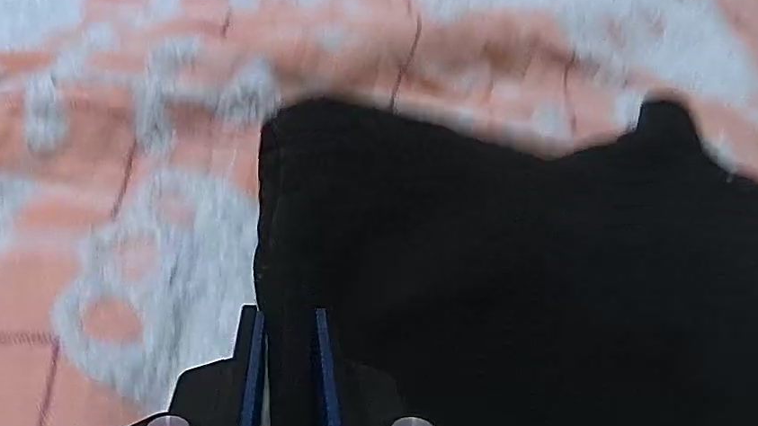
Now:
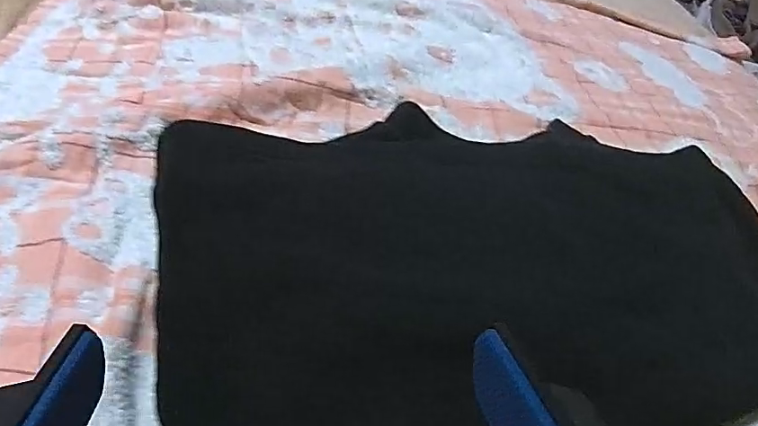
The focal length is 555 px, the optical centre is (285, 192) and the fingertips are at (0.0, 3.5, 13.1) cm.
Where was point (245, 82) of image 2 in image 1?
[417, 20]
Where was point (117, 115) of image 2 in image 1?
[183, 52]
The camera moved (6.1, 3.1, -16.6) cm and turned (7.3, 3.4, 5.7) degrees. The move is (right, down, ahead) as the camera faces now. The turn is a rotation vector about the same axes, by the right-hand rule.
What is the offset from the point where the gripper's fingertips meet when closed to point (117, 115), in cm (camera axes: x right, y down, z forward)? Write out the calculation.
Same point in image 1: (183, 52)
Lens distortion: too large to triangulate
Estimated depth ~ 33.9 cm
Right of the camera ~ -10.7 cm
Down from the camera ~ -4.9 cm
Offset = (right, down, depth) - fingertips = (-10.7, -4.9, 33.9) - (0.0, 3.5, 13.1) = (-10.7, -8.4, 20.8) cm
Between the fingers? no
